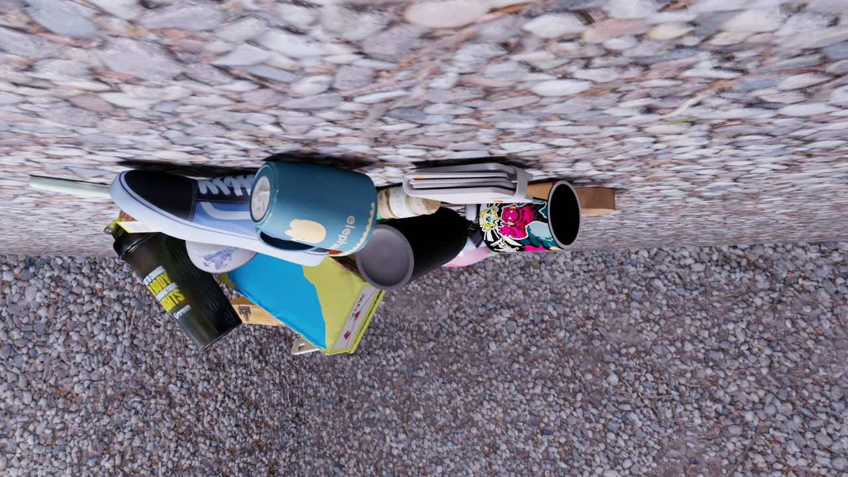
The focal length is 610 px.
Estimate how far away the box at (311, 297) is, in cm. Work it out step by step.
Edge pixels: (235, 269), (353, 351)
True span parallel to the image plane ≈ 20.5 cm
Span in pixels = sqrt((353 - 235)^2 + (351 - 269)^2) = 144 px
Distance = focal length * true span / span in pixels = 610 * 20.5 / 144 = 86.8 cm
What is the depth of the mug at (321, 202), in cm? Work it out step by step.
Edge pixels: (250, 191), (376, 220)
True span parallel to the image plane ≈ 12.7 cm
Span in pixels = sqrt((376 - 250)^2 + (220 - 191)^2) = 129 px
Distance = focal length * true span / span in pixels = 610 * 12.7 / 129 = 60.1 cm
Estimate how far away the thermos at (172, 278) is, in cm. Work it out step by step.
Edge pixels: (114, 222), (215, 342)
True span parallel to the image plane ≈ 22.5 cm
Span in pixels = sqrt((215 - 114)^2 + (342 - 222)^2) = 157 px
Distance = focal length * true span / span in pixels = 610 * 22.5 / 157 = 87.4 cm
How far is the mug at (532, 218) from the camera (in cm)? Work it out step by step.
Edge pixels: (483, 238), (580, 208)
True span parallel to the image plane ≈ 12.7 cm
Span in pixels = sqrt((580 - 483)^2 + (238 - 208)^2) = 102 px
Distance = focal length * true span / span in pixels = 610 * 12.7 / 102 = 76.0 cm
